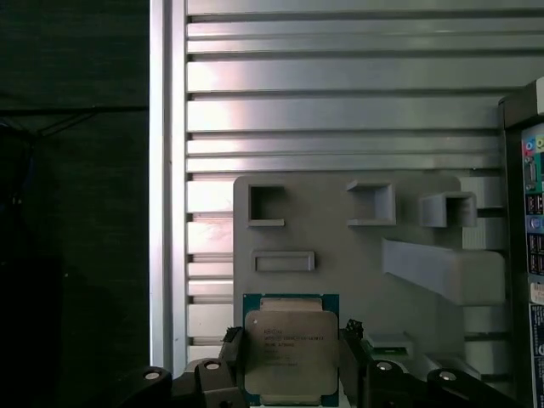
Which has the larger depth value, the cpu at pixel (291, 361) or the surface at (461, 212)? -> surface at (461, 212)
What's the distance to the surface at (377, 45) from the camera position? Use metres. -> 0.332
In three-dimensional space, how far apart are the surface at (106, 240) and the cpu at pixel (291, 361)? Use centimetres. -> 118.1
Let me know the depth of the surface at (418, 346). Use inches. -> 12.4
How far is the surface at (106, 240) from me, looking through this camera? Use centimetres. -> 117.6
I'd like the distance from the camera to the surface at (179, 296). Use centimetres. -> 32.5
